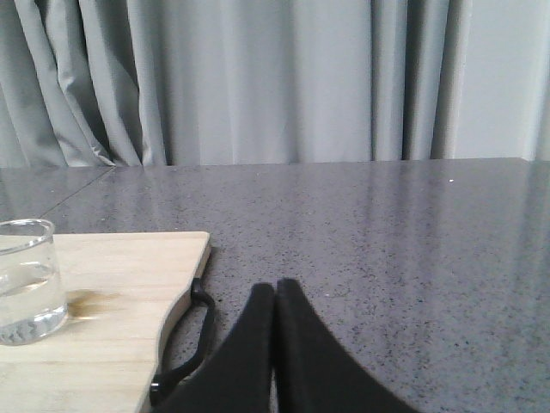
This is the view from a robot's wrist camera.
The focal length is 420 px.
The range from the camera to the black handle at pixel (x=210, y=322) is 0.273 m.
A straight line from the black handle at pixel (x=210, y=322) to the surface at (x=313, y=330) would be 0.200 m long.
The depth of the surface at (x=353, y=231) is 0.436 m.
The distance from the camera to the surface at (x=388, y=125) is 0.686 m.
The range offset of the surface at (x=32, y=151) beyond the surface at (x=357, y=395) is 0.638 m.
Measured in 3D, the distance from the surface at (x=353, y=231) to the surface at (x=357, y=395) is 0.377 m.
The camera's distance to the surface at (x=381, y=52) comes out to 0.651 m.
